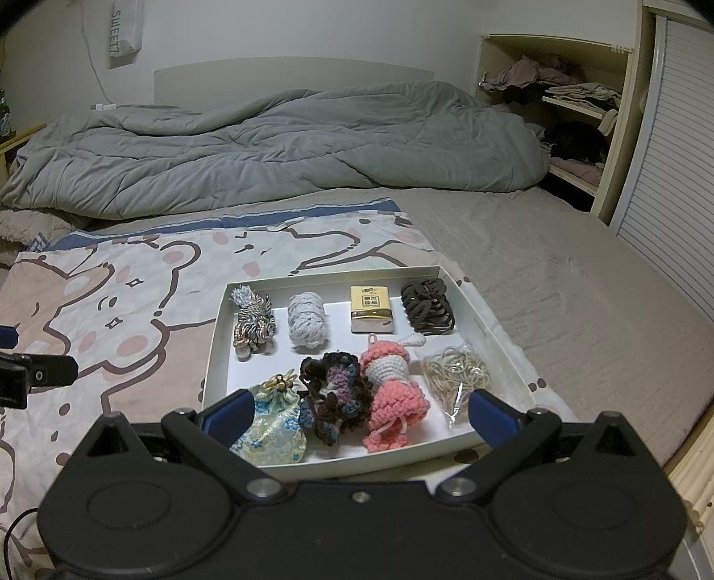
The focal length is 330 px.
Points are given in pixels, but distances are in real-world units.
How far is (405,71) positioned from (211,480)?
153.0 cm

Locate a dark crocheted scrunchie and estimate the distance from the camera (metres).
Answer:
(334,397), 0.279 metres

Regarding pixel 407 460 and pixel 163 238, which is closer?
pixel 407 460

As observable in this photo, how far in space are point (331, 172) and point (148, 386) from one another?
70.9 cm

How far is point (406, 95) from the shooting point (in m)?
1.036

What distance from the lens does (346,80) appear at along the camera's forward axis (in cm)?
110.3

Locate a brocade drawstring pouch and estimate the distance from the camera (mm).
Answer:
[274,426], 286 mm

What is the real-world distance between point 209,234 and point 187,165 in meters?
0.315

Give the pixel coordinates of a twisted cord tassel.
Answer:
(254, 321)

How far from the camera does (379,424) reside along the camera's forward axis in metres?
0.293

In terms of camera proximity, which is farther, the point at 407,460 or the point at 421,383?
the point at 421,383

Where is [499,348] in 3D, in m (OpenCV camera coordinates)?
(0.154, 0.043, 0.360)

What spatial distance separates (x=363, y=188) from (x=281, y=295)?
55.7cm

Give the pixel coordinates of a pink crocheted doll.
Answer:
[392, 397]

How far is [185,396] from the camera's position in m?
0.335

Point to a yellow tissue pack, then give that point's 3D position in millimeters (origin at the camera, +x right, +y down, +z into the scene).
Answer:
(370, 309), at (8, -2, 433)

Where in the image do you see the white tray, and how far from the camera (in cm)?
(216, 339), 35.9 cm

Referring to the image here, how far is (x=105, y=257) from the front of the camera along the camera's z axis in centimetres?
52.7

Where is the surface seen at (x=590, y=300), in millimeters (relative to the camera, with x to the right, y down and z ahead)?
(455, -22, 562)

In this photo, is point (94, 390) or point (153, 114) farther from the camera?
point (153, 114)

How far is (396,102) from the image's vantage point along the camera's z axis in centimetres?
103.0

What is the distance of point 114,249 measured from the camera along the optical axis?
54.4 centimetres

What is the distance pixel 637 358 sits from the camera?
434mm
